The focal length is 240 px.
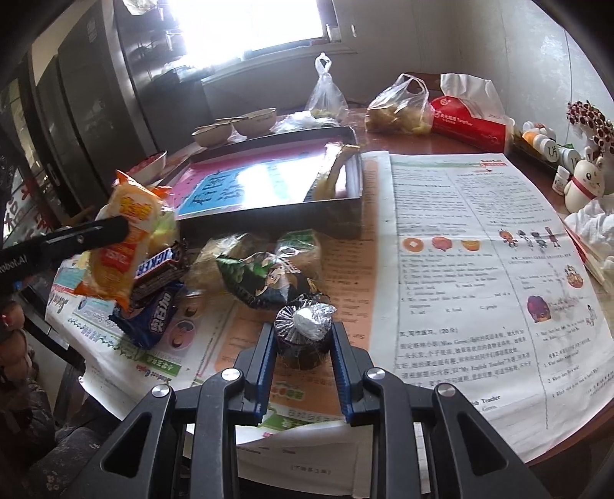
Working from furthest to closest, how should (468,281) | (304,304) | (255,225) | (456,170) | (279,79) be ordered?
(279,79) > (456,170) > (255,225) > (468,281) > (304,304)

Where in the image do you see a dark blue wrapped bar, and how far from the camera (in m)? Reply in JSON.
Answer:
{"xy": [154, 315], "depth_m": 0.159}

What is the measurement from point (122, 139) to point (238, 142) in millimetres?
852

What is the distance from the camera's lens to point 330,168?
0.667 feet

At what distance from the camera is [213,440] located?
0.05 meters

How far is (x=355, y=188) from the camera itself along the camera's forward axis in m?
0.23

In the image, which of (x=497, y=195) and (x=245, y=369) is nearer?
(x=245, y=369)

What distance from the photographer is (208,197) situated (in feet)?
0.94

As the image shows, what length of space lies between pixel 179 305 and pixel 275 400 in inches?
4.70

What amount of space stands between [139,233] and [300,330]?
132 mm

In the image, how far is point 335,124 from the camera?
339 mm

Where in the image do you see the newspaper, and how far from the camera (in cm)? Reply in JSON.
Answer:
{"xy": [461, 250], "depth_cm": 16.9}

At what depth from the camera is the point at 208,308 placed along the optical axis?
0.18 m

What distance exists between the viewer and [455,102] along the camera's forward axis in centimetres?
30.8

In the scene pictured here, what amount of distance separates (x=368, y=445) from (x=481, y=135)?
48.4 centimetres

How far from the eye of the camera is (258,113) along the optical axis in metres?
0.52

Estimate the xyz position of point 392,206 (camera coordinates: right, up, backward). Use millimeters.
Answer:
(88, 62, -218)

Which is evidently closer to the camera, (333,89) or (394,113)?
(394,113)

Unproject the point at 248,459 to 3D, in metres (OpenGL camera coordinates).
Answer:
(-0.031, -0.108, -0.098)
